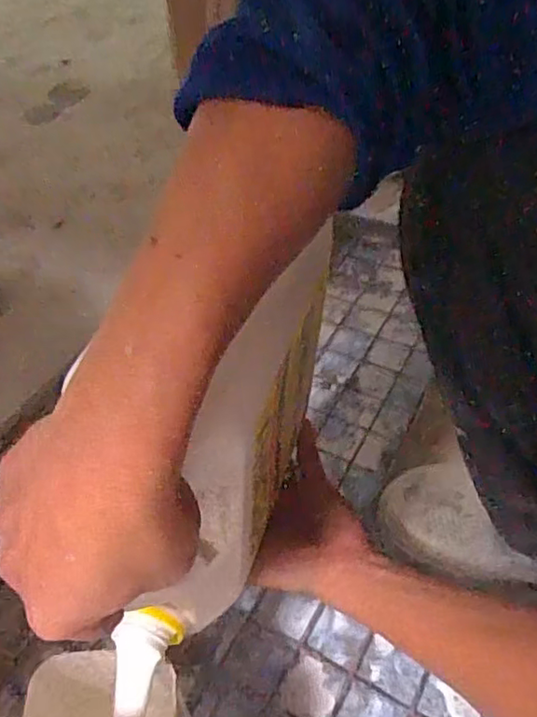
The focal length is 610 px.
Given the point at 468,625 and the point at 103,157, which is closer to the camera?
the point at 468,625

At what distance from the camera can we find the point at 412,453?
2.318 feet

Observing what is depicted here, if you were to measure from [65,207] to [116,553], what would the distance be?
1058mm

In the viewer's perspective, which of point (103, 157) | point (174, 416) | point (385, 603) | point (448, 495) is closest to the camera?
point (174, 416)

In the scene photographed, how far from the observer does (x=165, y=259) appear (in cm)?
21.8

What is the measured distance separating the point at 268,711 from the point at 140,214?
94.6 centimetres

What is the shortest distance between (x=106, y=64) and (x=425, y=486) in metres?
1.472

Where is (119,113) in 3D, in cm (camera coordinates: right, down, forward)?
(-34.4, -56.0, 140.1)

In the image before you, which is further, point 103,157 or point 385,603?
point 103,157

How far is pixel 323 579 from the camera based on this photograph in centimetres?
41.5

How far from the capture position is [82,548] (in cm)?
20.9

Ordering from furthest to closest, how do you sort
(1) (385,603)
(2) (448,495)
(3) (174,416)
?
(2) (448,495) → (1) (385,603) → (3) (174,416)

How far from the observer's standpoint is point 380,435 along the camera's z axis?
73.0cm

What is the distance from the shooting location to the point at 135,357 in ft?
0.682

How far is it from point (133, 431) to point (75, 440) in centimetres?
2.1

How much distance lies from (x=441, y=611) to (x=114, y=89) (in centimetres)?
149.1

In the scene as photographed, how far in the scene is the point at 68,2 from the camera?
2.067 metres

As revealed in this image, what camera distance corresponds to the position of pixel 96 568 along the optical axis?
211mm

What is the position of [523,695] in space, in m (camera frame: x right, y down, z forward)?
(0.123, 0.164, 0.302)

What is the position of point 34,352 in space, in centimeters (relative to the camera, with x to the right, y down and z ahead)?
(-32.7, -0.7, 83.0)

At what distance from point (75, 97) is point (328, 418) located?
1.113m

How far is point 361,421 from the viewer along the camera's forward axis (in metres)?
0.757

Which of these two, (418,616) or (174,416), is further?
(418,616)
